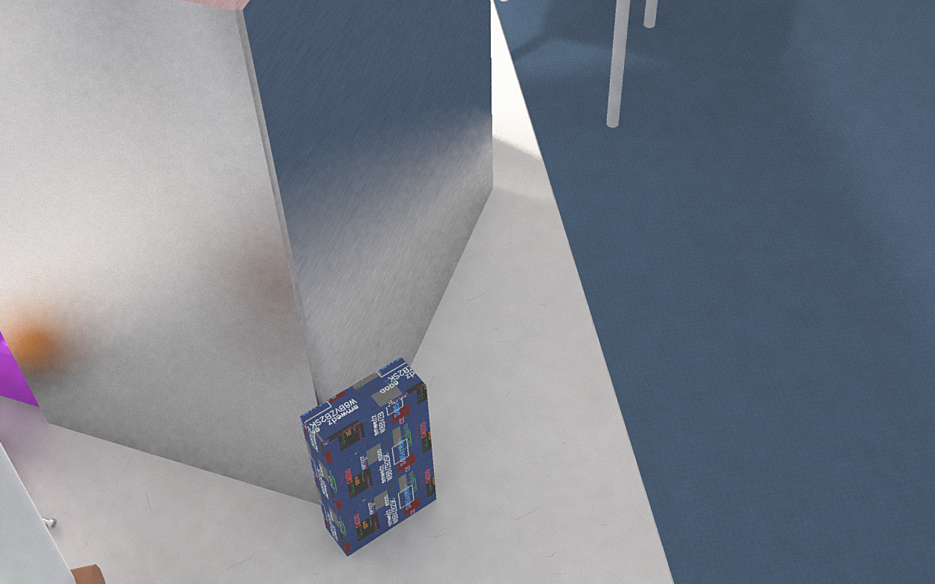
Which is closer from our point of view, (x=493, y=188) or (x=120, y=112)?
(x=120, y=112)

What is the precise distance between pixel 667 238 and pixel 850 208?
1.349 feet

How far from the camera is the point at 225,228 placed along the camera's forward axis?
2.843ft

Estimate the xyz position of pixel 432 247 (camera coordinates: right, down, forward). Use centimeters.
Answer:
(-3.5, -4.4, 121.8)

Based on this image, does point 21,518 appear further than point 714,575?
No

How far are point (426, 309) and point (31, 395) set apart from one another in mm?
398

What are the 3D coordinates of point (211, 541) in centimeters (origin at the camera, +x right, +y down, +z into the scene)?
(-23.5, 22.9, 112.7)

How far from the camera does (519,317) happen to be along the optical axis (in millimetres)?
1285

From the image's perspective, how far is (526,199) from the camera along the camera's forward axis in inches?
54.87

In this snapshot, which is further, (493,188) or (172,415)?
(493,188)

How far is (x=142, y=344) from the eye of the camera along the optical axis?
103.1 cm

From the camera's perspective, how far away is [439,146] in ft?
3.79

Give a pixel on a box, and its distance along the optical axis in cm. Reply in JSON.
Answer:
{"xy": [372, 455], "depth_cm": 102.4}

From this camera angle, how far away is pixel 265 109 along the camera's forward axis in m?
0.77

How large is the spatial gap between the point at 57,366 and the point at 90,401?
0.167 ft

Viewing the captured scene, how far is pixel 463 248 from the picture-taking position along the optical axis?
1.34 metres

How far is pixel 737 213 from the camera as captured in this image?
8.703 feet

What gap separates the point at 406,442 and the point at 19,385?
1.367 feet
